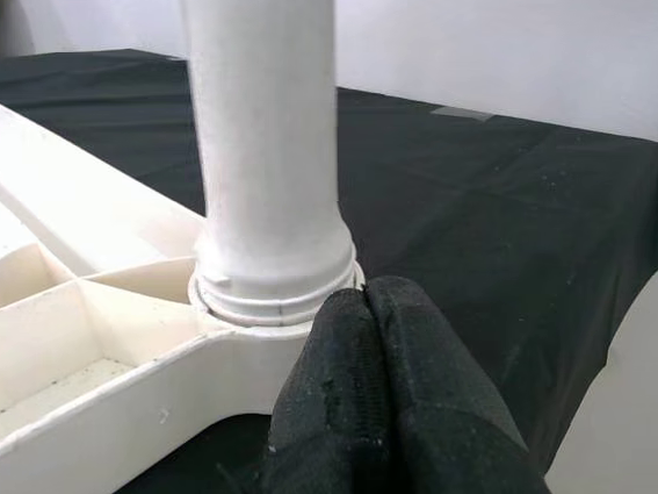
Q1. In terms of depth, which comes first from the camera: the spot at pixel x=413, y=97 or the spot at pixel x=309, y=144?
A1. the spot at pixel x=309, y=144

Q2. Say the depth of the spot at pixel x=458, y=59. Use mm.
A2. 549 millimetres

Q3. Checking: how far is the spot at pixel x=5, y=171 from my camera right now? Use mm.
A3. 366 millimetres

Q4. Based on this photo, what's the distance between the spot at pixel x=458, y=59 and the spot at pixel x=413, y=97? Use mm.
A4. 74 millimetres

